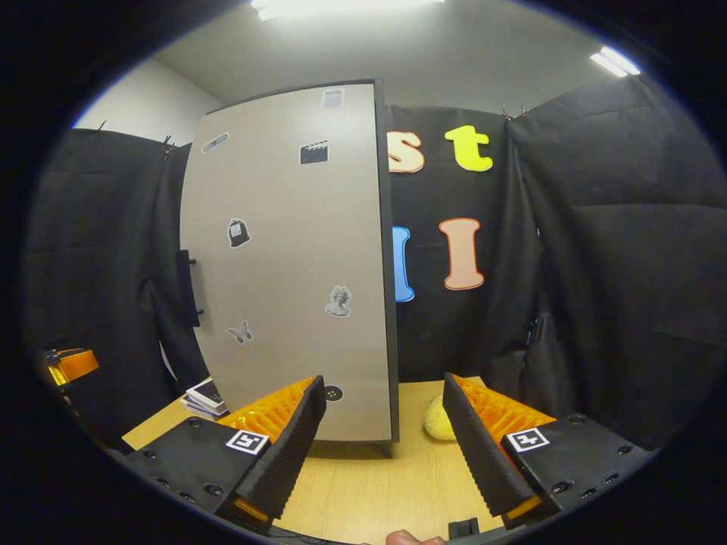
Question: What distance separates the surface at <393, 384> from the camera? Reply in plain English.
Answer: Judging by eye, the surface at <393, 384> is 0.394 meters from the camera.

Question: Does the surface at <378, 94> appear closer to the camera than the surface at <415, 219> in this picture? Answer yes or no.
Answer: yes

Question: is the surface at <463, 339> closer than 0.76 meters to the camera
Answer yes or no.
Answer: no

Question: Say the depth of the surface at <448, 332>. Reply in plain English.
Answer: In camera coordinates, the surface at <448, 332> has a depth of 0.954 meters.

Question: distance from the surface at <448, 332> to the surface at <415, 219>? Reply in plain English.
Answer: The surface at <415, 219> lies at a distance from the surface at <448, 332> of about 0.554 meters.

Question: Checking: how far is the surface at <472, 200> from my camera right now? Reply in plain English.
Answer: The surface at <472, 200> has a depth from the camera of 0.889 meters.

Question: So how far away from us is the surface at <406, 185> in this picture? Reply in plain English.
Answer: The surface at <406, 185> appears at a camera distance of 0.899 meters.

